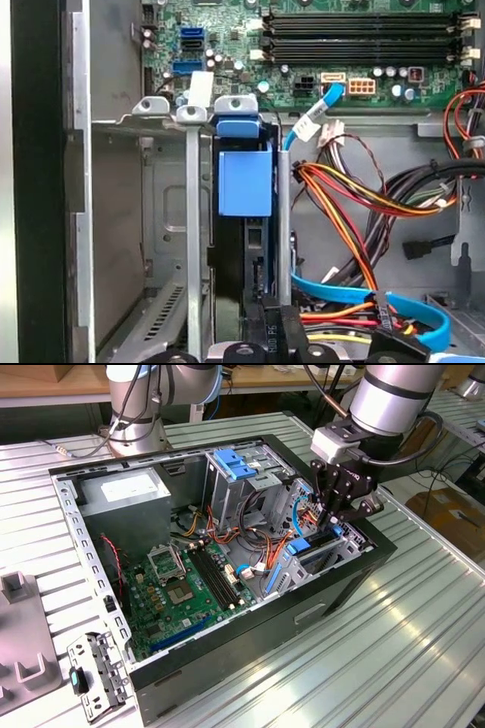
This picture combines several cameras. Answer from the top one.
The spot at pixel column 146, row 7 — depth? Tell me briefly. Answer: Somewhere near 299 mm.
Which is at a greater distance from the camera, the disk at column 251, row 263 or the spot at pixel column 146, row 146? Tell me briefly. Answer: That's the spot at pixel column 146, row 146.
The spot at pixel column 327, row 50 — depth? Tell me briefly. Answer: Approximately 295 mm.
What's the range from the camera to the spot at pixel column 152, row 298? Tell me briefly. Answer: The camera is 306 mm from the spot at pixel column 152, row 298.
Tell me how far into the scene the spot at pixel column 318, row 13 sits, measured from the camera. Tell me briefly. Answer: Roughly 294 mm from the viewpoint.
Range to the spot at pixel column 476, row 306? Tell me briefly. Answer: Somewhere near 307 mm.
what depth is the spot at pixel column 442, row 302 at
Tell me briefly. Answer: Approximately 319 mm.
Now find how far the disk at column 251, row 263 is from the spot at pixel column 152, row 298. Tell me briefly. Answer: Looks like 158 mm.
